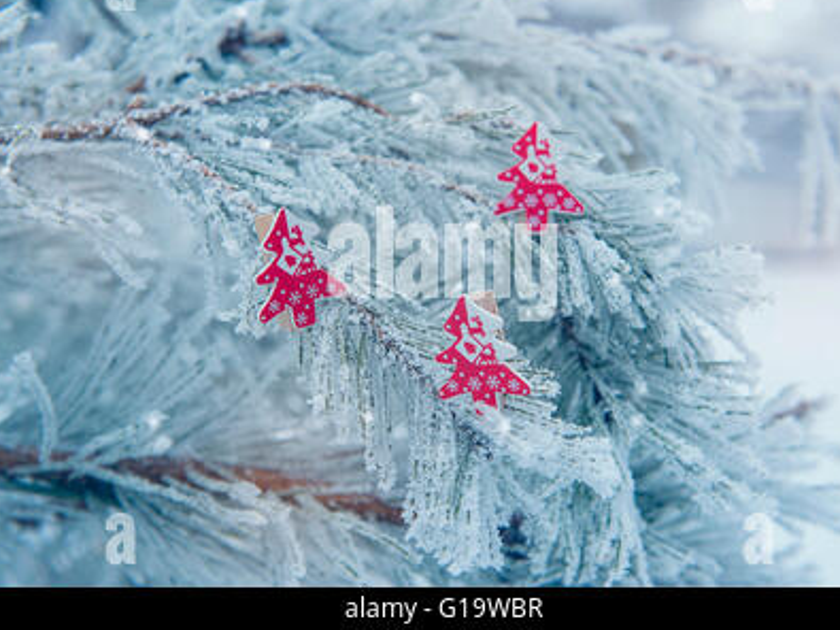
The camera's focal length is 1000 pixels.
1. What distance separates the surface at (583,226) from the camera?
Roughly 319 mm.
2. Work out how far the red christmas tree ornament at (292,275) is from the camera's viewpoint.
About 292 mm from the camera.
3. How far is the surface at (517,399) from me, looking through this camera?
I'd estimate 294 mm.
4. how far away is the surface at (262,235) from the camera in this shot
It's 290 mm away.
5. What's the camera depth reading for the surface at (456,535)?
287 mm.
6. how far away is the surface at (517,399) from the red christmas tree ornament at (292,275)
My estimate is 75 mm.
